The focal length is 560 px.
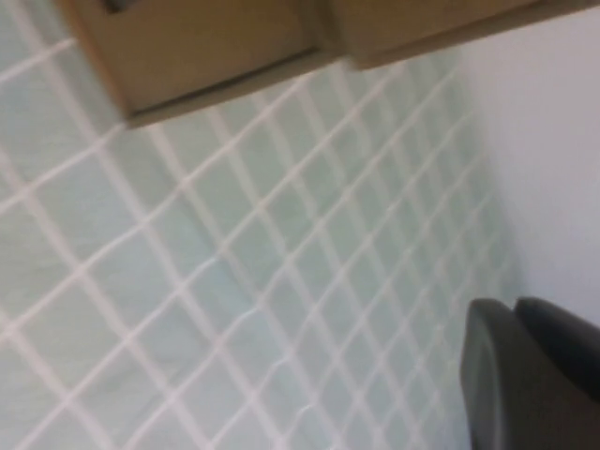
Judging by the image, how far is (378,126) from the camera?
492 mm

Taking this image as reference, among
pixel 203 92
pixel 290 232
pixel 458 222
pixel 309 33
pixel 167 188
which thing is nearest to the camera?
pixel 309 33

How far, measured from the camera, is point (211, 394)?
1.174ft

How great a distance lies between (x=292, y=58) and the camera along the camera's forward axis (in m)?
0.210

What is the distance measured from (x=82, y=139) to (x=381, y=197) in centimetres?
27.3

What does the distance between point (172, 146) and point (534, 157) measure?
1.342 ft

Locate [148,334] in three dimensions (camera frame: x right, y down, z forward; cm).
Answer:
(-8.2, 5.9, 32.5)

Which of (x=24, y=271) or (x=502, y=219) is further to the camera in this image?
(x=502, y=219)

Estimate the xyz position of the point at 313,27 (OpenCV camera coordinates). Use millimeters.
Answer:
(7, -70, 196)

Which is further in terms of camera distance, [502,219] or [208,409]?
[502,219]

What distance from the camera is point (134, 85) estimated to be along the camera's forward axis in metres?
0.279

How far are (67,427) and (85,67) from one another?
18.6 cm

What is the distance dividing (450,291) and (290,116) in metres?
0.282

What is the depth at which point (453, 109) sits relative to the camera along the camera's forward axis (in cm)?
58.7

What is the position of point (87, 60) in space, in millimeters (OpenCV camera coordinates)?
(-104, -87, 290)

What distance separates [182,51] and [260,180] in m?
0.152

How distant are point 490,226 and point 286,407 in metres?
0.363

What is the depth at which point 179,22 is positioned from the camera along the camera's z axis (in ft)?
0.781

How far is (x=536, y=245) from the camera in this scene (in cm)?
65.6

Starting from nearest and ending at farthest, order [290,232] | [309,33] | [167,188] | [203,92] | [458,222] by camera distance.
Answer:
[309,33] < [203,92] < [167,188] < [290,232] < [458,222]

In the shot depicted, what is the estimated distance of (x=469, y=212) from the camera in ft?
2.023

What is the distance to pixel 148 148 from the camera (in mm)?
325

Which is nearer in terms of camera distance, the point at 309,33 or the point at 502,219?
the point at 309,33
